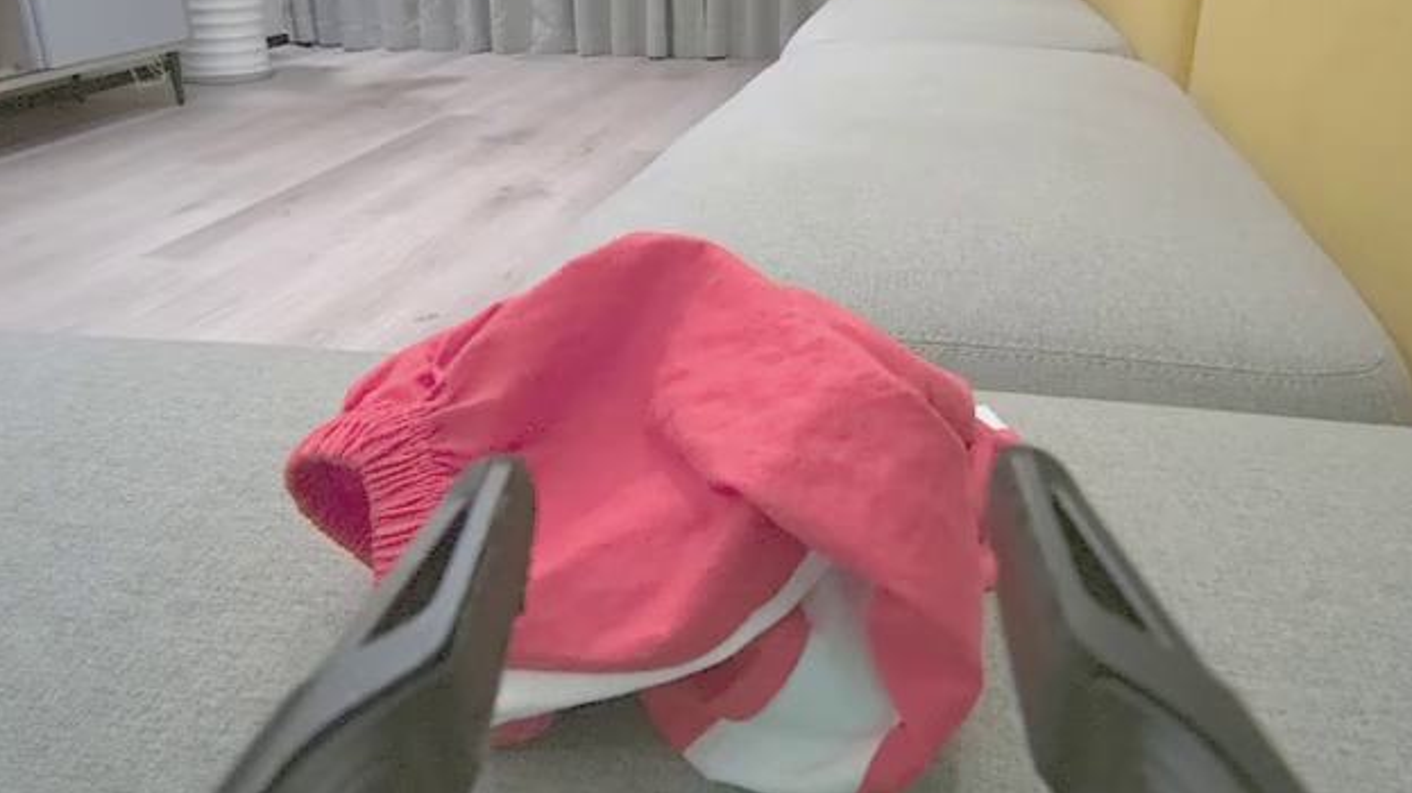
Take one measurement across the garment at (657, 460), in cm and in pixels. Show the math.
Actual size: about 10.0 cm
Endpoints: (609, 699), (702, 242)
Size in pixels = sqrt((702 - 609)^2 + (699 - 242)^2) = 466 px
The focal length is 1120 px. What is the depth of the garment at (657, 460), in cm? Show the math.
Depth = focal length * actual size / size in pixels = 1120 * 10.0 / 466 = 24.0 cm
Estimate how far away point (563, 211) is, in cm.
205.1
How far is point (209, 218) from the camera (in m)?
2.005
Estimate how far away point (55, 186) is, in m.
2.199
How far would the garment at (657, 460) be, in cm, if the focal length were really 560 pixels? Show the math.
Depth = focal length * actual size / size in pixels = 560 * 10.0 / 466 = 12.0 cm
